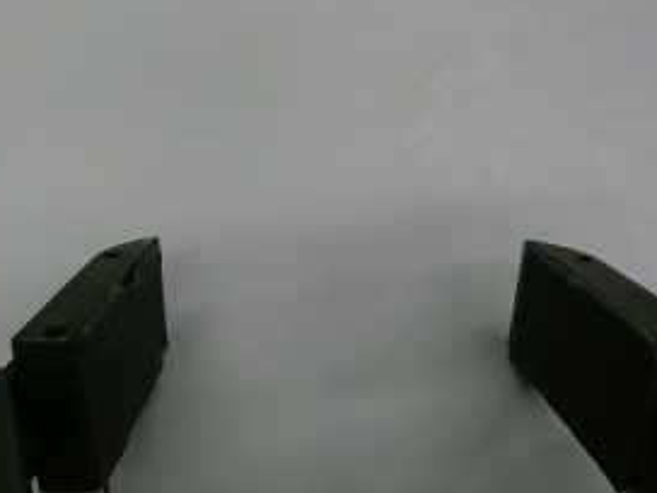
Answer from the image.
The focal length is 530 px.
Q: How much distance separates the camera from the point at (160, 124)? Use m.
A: Its depth is about 0.140m.
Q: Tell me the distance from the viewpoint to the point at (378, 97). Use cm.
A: Maybe 14.7cm.
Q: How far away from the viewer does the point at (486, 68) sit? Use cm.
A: I'd say 15.4cm.
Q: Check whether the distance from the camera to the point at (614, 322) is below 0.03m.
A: no
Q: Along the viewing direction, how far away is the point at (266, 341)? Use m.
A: That's 0.112m.
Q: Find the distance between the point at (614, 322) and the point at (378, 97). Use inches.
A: About 3.8in apart.
